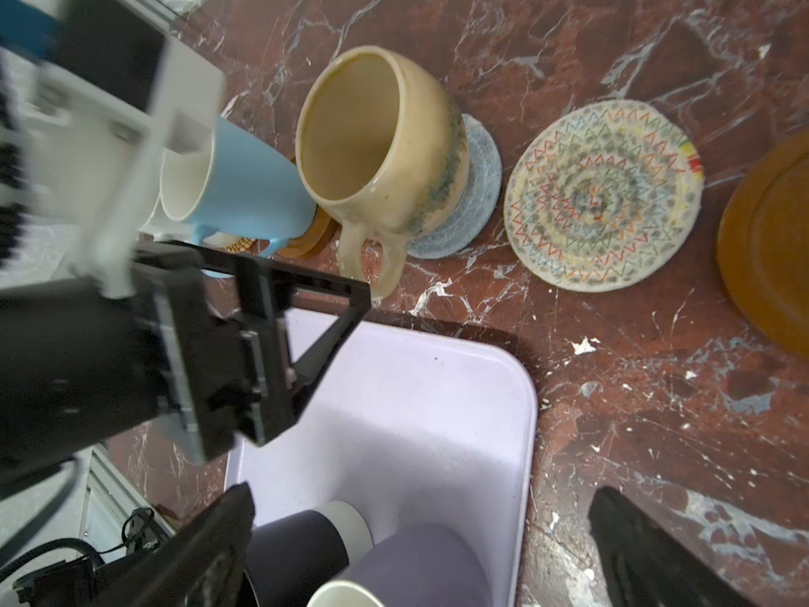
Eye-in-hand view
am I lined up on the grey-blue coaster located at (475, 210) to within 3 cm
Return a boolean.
false
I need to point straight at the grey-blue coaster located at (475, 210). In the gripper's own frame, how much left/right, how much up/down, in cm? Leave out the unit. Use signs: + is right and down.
(4.5, -3.4)
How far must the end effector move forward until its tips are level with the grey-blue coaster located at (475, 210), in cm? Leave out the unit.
18.6
